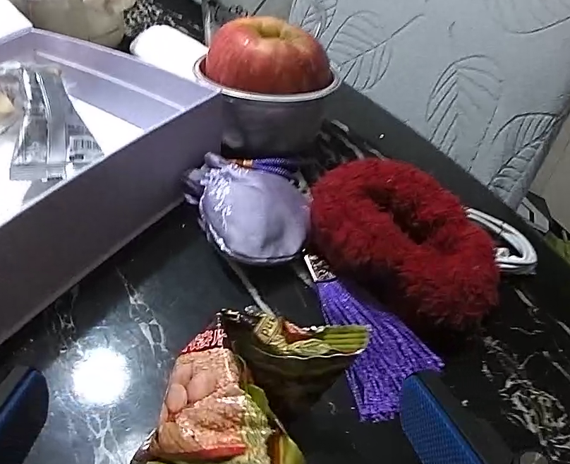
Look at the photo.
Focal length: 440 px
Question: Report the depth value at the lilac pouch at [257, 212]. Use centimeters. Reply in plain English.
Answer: From where the picture was taken, the lilac pouch at [257, 212] is about 20.9 cm away.

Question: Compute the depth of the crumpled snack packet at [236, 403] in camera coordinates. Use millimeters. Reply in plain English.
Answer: Along the camera's viewing axis, the crumpled snack packet at [236, 403] is 111 mm out.

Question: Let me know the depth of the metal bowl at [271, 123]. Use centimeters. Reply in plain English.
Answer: In camera coordinates, the metal bowl at [271, 123] has a depth of 25.8 cm.

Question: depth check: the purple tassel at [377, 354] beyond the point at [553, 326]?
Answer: No

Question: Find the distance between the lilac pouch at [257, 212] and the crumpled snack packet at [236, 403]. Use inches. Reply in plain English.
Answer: As the crow flies, the lilac pouch at [257, 212] to the crumpled snack packet at [236, 403] is 4.4 in.

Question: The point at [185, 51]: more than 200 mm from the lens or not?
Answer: Yes

